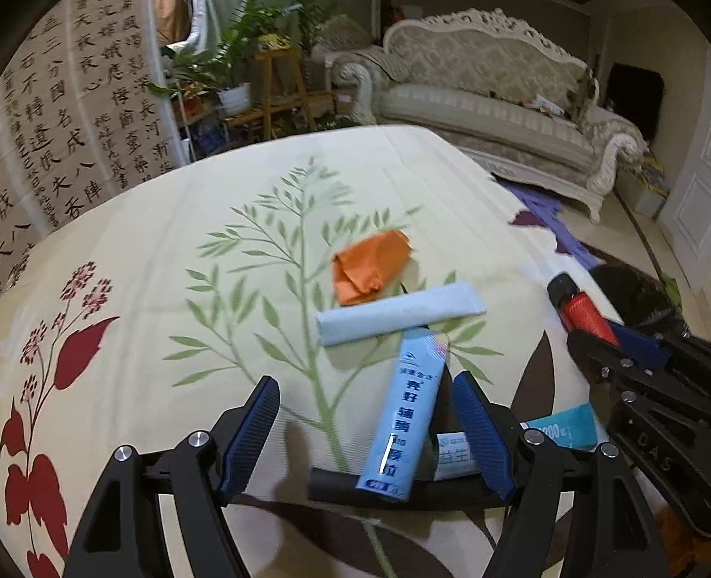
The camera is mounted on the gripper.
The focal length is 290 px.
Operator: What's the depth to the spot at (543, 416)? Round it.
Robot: 11 cm
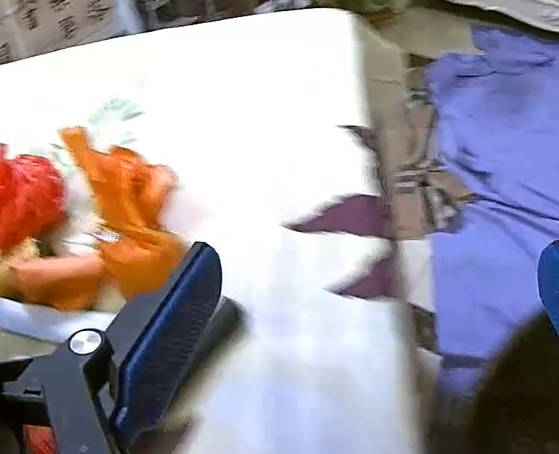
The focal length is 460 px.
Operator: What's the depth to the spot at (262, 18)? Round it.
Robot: 40 cm
